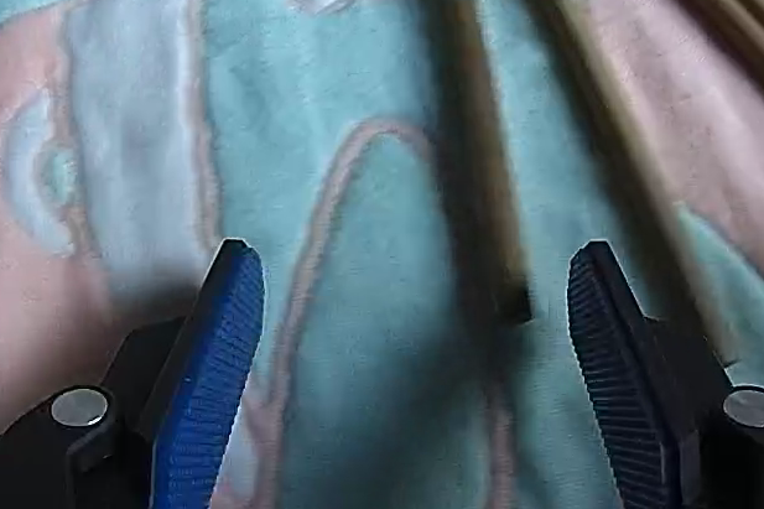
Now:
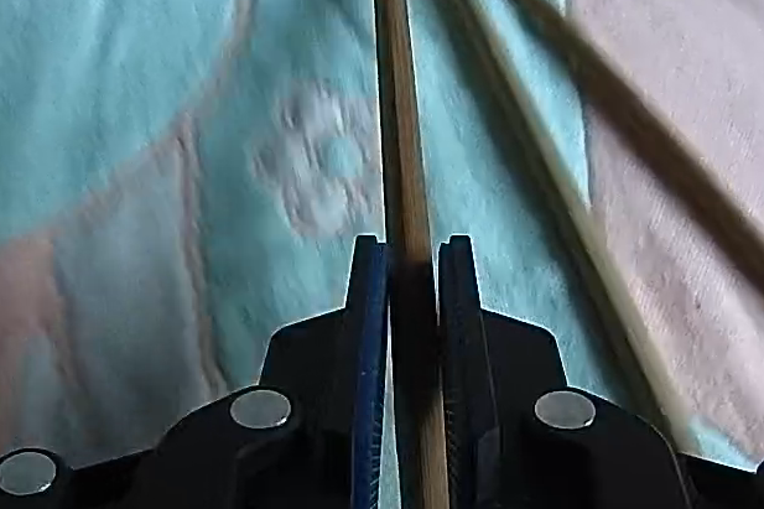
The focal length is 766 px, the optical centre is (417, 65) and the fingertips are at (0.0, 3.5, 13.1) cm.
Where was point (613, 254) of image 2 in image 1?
[600, 41]
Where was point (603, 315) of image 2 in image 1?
[586, 93]
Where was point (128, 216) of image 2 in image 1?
out of view
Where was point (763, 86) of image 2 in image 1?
out of view
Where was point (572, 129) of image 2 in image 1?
out of view
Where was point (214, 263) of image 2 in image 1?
[212, 28]
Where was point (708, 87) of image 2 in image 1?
out of view
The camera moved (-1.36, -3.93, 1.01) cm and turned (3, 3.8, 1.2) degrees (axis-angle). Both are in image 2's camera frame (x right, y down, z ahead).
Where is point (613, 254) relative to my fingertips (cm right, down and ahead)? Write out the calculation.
Same point in image 1: (600, 41)
Lens distortion: small
With the camera's turn undone = (600, 41) rotated by (-3, -3.8, -1.2) degrees = (547, 78)
Parallax in y = 78 − 254 = -176 px
Pixels from centre = 78 − 65 = 13 px
Depth = (focal length × move down − pixels from centre × move ahead) ÷ parallax = (766 × (-3.93) − 13 × 1.01) ÷ (-176) = (-3010.38 − 13.13) ÷ (-176) = -3023.51 ÷ (-176) = 17.2 cm
Right of the camera ≈ 4.6 cm
Down from the camera ≈ 4.4 cm
From the fingertips = (right, down, depth) − fingertips = (4.6, 4.4, 17.2) − (0.0, 3.5, 13.1) = (4.6, 0.9, 4.1) cm
Would closing now pinch that exact spot? no
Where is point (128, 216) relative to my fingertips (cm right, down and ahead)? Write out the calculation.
Same point in image 1: out of view, so can't triangulate
Estimated depth ≈ 15.3 cm
Right of the camera ≈ -6.2 cm
Down from the camera ≈ 3.2 cm
From the fingertips = (right, down, depth) − fingertips = (-6.2, 3.2, 15.3) − (0.0, 3.5, 13.1) = (-6.2, -0.3, 2.2) cm
Would closing now pinch that exact spot? no
